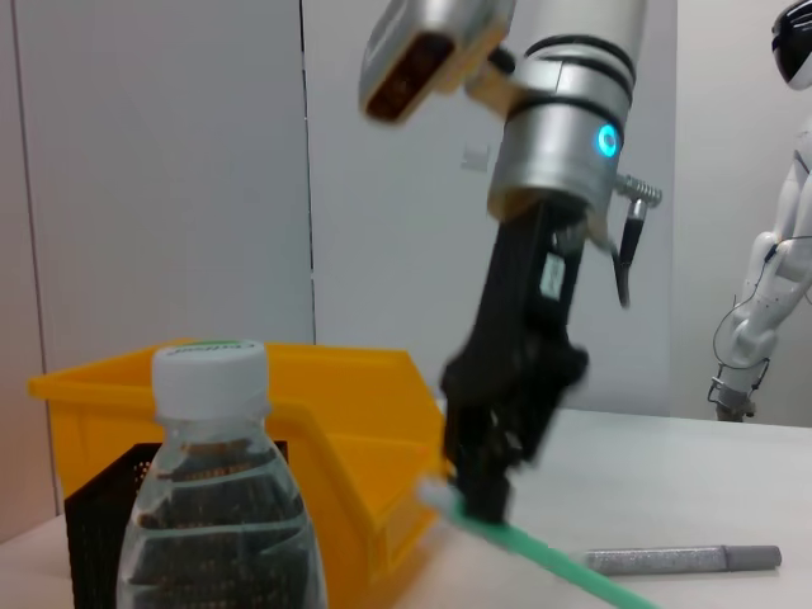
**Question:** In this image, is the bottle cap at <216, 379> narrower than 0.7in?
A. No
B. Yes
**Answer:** A. No

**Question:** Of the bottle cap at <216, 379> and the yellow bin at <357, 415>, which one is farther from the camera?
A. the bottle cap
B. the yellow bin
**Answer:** B. the yellow bin

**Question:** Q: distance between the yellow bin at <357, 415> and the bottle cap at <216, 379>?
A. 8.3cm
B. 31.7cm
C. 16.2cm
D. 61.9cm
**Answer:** B. 31.7cm

